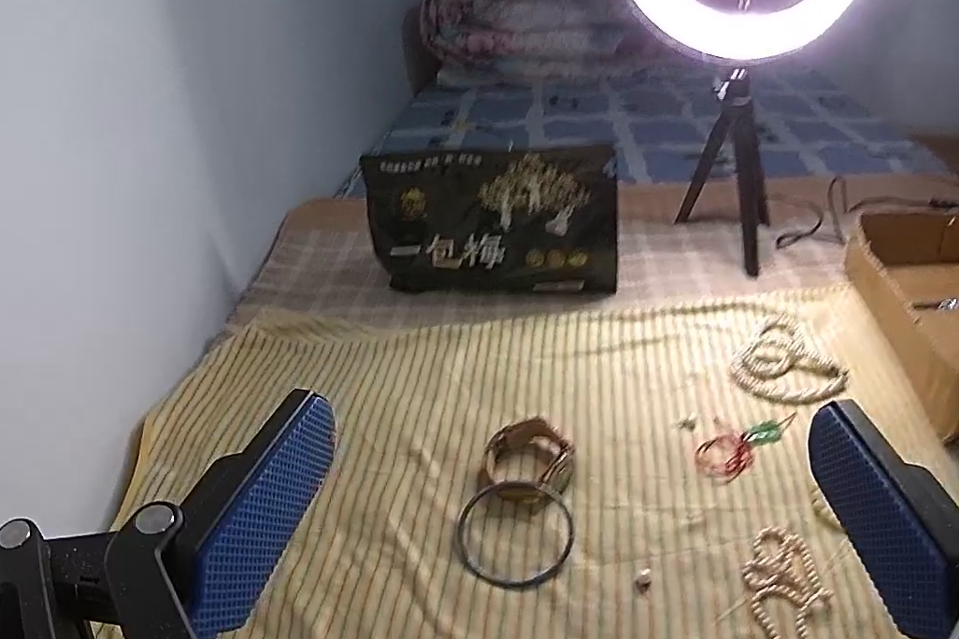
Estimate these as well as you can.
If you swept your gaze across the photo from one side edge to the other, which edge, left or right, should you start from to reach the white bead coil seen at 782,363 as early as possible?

right

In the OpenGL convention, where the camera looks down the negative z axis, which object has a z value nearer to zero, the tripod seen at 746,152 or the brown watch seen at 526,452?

the brown watch

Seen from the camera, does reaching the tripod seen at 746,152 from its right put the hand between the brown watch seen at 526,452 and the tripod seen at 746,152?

no

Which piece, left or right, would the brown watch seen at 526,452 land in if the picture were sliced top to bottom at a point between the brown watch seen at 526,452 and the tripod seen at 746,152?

left

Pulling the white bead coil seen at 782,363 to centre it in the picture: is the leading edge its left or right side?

left

